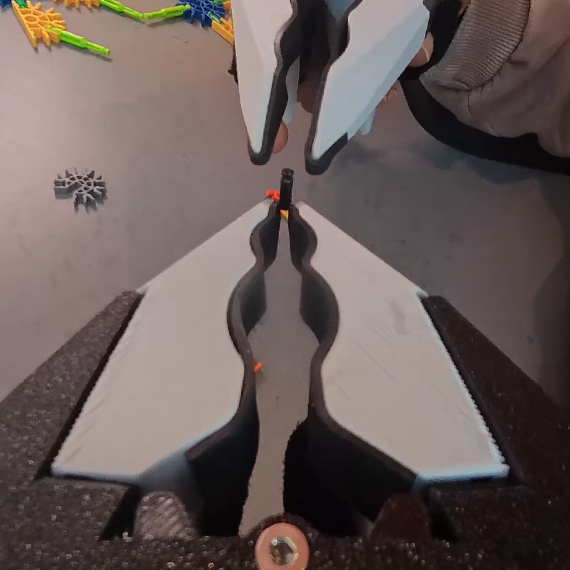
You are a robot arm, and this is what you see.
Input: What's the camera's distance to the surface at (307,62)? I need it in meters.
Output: 0.20 metres
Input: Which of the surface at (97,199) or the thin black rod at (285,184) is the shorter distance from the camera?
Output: the thin black rod at (285,184)
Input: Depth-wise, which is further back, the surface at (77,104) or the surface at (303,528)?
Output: the surface at (77,104)
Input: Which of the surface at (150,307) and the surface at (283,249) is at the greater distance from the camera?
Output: the surface at (283,249)
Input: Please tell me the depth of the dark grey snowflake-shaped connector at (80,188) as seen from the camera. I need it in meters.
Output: 0.22 metres
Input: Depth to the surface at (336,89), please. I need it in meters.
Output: 0.14 metres
